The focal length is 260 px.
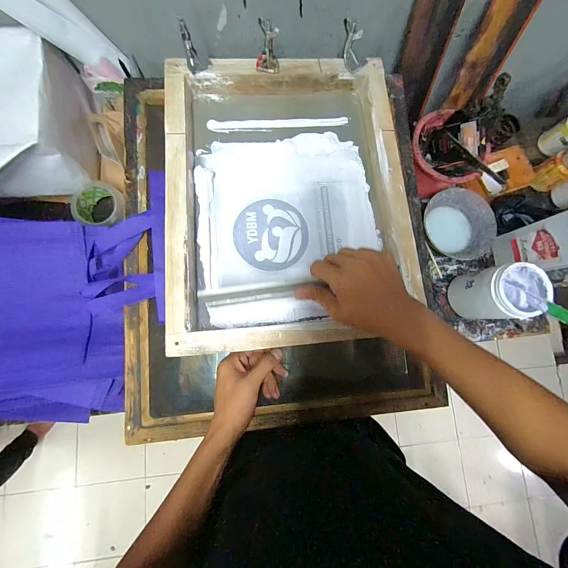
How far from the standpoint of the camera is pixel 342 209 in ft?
1.420

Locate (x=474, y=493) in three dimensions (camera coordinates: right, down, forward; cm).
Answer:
(94.1, 103.5, 129.6)

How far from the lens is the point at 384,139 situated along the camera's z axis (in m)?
0.417

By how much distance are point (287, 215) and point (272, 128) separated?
0.159 m

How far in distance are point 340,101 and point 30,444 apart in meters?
1.603

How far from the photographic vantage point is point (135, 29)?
480mm

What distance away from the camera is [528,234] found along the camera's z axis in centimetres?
53.0

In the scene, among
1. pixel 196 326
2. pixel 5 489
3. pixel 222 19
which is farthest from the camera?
pixel 5 489

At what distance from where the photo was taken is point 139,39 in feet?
1.617

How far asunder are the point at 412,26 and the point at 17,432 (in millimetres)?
1879

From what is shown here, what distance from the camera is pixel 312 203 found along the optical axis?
0.431 meters

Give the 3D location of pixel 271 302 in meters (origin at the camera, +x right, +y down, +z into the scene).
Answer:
(-0.020, 0.028, 0.400)

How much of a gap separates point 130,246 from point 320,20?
0.541 metres

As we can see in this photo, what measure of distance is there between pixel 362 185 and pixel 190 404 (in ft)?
1.707

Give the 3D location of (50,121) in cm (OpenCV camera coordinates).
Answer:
(-40.3, -28.0, 45.2)

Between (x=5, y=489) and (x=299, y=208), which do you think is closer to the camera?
(x=299, y=208)

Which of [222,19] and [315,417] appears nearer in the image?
[315,417]

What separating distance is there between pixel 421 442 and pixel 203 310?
4.621ft

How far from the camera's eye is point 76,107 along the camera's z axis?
1.713 feet

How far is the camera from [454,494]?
4.033 ft

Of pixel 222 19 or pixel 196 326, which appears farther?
pixel 222 19

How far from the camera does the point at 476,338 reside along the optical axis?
58.9 centimetres

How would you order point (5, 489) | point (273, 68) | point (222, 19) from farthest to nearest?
1. point (5, 489)
2. point (222, 19)
3. point (273, 68)
